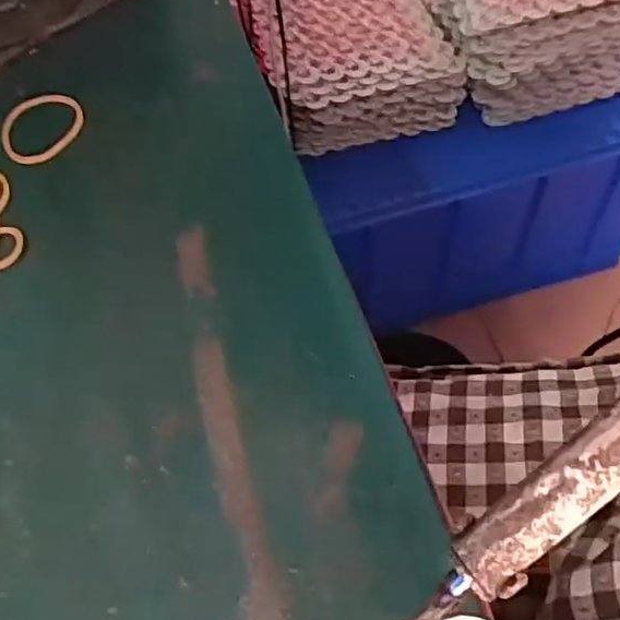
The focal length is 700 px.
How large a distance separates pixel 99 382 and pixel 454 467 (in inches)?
7.10

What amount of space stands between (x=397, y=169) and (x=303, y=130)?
133 millimetres

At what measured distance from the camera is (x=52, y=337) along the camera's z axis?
0.729 feet

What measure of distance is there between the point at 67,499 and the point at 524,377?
239 mm

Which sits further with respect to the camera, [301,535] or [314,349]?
[314,349]

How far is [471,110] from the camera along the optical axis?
3.060 feet

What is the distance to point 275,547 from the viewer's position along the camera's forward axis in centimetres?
18.3

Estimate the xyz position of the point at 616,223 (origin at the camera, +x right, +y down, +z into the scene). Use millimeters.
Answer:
(455, -129, 1038)

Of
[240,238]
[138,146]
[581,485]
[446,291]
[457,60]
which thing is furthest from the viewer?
[446,291]

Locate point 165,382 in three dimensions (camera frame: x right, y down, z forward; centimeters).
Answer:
(-4.4, 2.2, 21.2)

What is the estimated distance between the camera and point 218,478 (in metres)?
0.194

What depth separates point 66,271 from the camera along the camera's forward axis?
23.8 centimetres

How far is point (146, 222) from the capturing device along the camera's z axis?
248mm

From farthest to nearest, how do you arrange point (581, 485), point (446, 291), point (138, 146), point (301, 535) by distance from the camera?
point (446, 291), point (138, 146), point (301, 535), point (581, 485)

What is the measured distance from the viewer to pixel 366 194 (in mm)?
898

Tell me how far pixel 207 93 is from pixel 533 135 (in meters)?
0.756

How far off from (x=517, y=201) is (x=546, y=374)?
23.85 inches

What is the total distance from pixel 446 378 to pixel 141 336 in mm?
196

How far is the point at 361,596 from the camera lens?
175mm

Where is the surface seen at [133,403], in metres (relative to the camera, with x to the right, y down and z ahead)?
(-0.053, 0.028, 0.208)

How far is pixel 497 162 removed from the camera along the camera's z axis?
91.1 centimetres

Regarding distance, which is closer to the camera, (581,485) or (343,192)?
(581,485)

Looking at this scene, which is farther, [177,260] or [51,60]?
[51,60]
